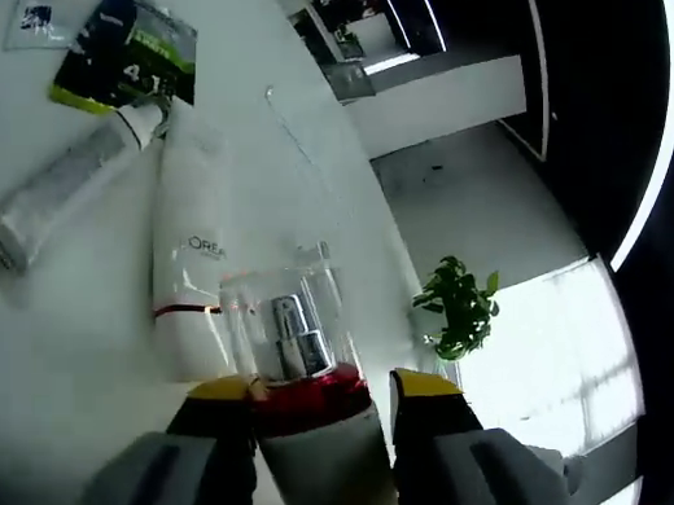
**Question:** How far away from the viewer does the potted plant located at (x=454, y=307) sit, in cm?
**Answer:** 86.3

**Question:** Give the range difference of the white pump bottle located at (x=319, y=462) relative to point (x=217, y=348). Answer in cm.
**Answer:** -4.2

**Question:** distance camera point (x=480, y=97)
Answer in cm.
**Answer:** 226.5

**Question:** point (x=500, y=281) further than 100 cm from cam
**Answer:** Yes.

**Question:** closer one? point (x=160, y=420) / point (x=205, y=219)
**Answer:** point (x=160, y=420)

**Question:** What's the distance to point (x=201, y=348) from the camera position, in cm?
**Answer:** 10.8

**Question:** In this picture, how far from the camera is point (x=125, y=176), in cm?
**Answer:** 11.1

